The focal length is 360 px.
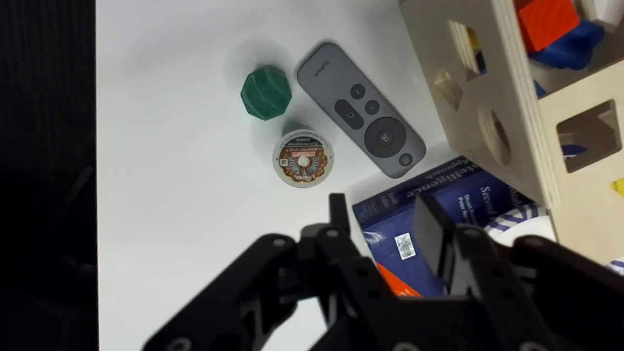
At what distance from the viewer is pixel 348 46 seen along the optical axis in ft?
1.012

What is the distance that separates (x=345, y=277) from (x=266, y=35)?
10.14 inches

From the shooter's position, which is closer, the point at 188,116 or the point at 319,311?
the point at 188,116

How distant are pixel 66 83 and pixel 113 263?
90.8cm

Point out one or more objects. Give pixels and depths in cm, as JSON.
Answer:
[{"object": "grey remote", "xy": [348, 78], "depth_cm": 31.3}, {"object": "blue book", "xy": [404, 219], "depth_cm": 31.8}, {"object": "coffee pod", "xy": [303, 158], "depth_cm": 29.1}, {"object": "green block", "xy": [266, 92], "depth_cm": 27.8}, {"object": "wooden shape-sorter box", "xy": [488, 97], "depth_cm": 22.2}]

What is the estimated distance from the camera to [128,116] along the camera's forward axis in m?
0.317

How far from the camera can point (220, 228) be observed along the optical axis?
1.186ft

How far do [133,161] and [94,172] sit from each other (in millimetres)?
927

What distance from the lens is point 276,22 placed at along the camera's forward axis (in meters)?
0.298

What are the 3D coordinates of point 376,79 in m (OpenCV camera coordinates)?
(0.056, -0.087, 0.320)

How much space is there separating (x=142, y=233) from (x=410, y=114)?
0.939 ft

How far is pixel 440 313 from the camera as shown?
0.297 feet

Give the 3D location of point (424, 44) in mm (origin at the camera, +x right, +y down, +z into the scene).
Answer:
(87, -105, 285)

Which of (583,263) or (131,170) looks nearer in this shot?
(583,263)

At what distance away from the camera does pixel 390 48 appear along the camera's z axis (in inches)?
12.24

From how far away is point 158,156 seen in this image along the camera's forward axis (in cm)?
33.2

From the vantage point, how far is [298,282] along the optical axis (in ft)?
0.387
